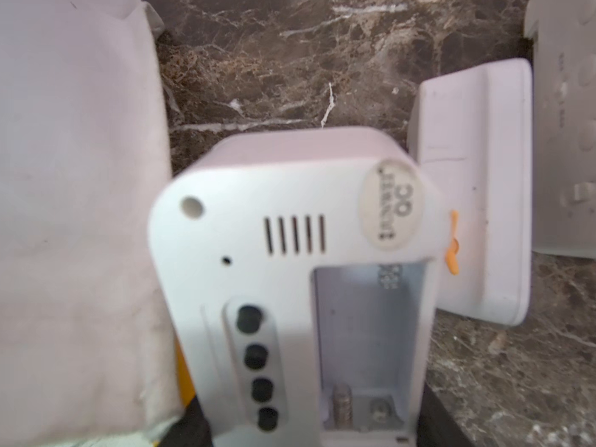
Guess how far the flat white clock at (478,174) is from the lens. (Unit: cm)
approx. 11 cm
What is the true 3D distance from the surface at (448,386) to the flat white clock at (478,174), in cm?
approx. 11 cm
How far back from the lens is the surface at (586,135), in cm?
approx. 11 cm
Say the depth of the surface at (380,53). (Unit: cm)
approx. 18 cm
